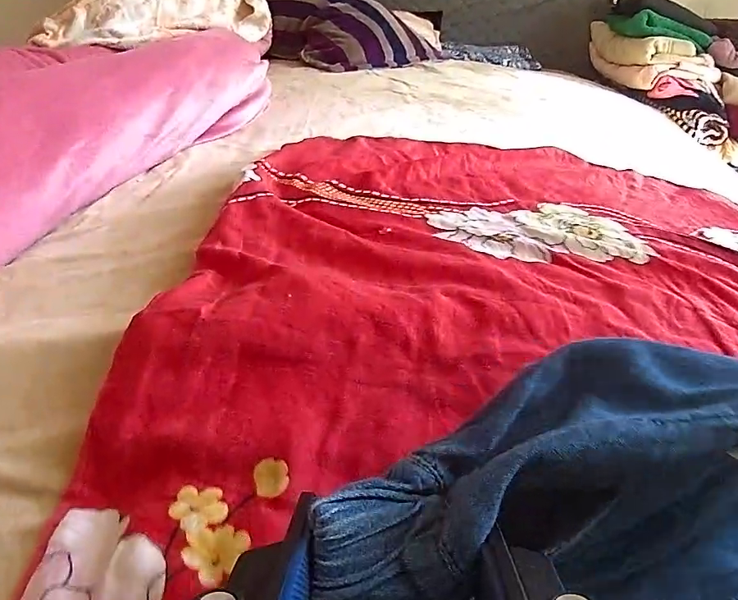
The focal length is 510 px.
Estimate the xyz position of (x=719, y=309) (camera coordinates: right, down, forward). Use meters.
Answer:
(0.277, -0.004, 0.331)

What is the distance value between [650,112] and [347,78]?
34.02 inches

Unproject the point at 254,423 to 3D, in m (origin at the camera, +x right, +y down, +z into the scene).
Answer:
(-0.051, 0.054, 0.214)

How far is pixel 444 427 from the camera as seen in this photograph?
0.725ft

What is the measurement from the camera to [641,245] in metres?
0.406

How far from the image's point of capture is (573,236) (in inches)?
15.48

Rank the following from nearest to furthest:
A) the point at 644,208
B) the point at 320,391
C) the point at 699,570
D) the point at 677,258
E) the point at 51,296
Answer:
the point at 699,570, the point at 320,391, the point at 51,296, the point at 677,258, the point at 644,208

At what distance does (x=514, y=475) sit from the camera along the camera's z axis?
10.4 centimetres

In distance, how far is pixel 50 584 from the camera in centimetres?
14.4

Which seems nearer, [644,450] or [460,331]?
[644,450]

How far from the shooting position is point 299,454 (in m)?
0.206

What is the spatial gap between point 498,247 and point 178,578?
31.5cm

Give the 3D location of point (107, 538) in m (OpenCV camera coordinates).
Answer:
(-0.109, 0.092, 0.169)

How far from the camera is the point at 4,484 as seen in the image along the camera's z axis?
0.626 feet

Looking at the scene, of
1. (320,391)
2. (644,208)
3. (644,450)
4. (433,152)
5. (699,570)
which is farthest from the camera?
(433,152)

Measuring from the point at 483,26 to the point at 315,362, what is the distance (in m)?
1.884

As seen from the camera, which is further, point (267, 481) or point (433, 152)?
point (433, 152)

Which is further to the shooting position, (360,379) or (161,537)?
(360,379)

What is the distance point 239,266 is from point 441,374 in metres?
0.149

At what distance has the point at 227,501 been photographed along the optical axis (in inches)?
7.33

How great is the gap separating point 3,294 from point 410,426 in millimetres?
354

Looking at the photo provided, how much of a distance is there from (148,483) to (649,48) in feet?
5.986

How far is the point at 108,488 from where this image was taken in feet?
0.627
